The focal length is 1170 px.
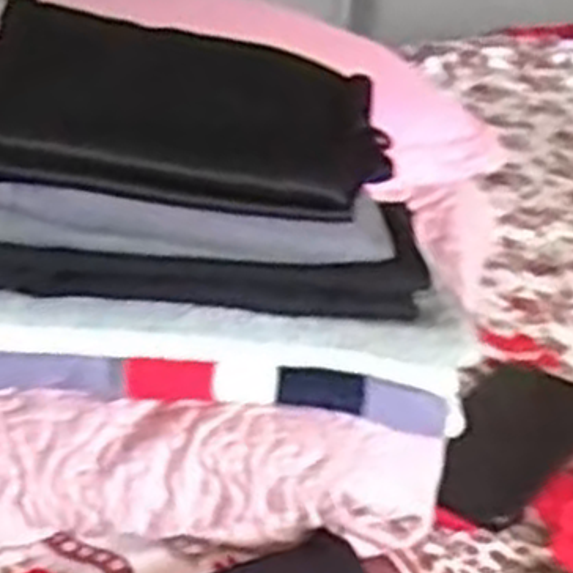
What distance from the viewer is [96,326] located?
608 millimetres

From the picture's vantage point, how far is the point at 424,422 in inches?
24.69

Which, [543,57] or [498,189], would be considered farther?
[543,57]

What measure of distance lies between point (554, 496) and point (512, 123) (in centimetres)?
59.6

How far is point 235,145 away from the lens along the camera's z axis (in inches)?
25.15

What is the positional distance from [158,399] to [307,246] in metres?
0.113

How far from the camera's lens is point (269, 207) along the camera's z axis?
23.67 inches

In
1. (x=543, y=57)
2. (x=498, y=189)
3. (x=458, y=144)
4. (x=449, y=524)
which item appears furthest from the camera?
(x=543, y=57)

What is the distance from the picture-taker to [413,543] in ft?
1.996

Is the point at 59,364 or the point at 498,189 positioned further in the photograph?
the point at 498,189

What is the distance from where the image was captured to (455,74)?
1281 mm

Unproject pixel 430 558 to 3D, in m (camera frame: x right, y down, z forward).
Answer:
(0.076, 0.144, 0.628)

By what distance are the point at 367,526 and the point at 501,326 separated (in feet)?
0.960

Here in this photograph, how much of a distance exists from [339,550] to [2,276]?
22.4 cm

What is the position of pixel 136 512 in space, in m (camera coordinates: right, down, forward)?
(-0.077, 0.116, 0.599)

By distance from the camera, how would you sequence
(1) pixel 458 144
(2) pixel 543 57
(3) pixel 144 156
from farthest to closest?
(2) pixel 543 57 → (1) pixel 458 144 → (3) pixel 144 156

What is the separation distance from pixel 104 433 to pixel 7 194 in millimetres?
134

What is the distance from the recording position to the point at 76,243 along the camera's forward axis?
59.5 cm

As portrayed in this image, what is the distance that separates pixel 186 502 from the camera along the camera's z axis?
60.1cm

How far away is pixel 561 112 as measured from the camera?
123.6 cm

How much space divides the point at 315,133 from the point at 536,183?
0.466 metres

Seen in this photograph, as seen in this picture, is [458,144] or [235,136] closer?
[235,136]

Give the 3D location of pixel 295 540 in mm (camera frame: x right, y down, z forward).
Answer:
(4, 135, 625)
